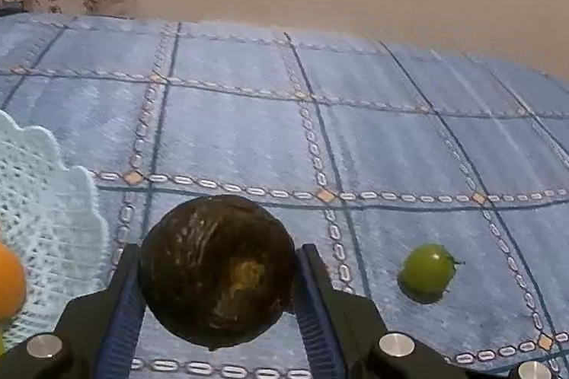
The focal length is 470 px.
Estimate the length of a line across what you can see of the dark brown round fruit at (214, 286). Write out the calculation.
True span: about 3.7 cm
Opposite edges: (206, 347), (227, 195)
Span in the image = sqrt((227 - 206)^2 + (347 - 195)^2) = 153 px
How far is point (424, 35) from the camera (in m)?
1.13
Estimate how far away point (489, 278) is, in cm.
25.4
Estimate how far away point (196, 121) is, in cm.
35.6
